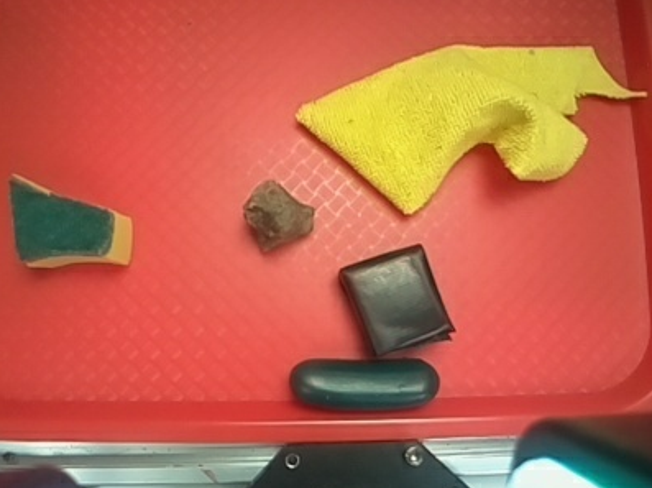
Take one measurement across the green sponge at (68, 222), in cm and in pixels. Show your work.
Actual span ≈ 5.5 cm
Edge pixels: (13, 222), (130, 222)
Apparent span = 130 − 13 = 117 px
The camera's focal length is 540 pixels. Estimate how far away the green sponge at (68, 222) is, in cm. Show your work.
Depth = focal length × actual span / apparent span = 540 × 5.5 / 117 = 25.4 cm
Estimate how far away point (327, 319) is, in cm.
28.1
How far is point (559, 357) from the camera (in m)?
0.28
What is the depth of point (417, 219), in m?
0.28
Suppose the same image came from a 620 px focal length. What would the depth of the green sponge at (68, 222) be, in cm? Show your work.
Depth = focal length × actual span / apparent span = 620 × 5.5 / 117 = 29.1 cm
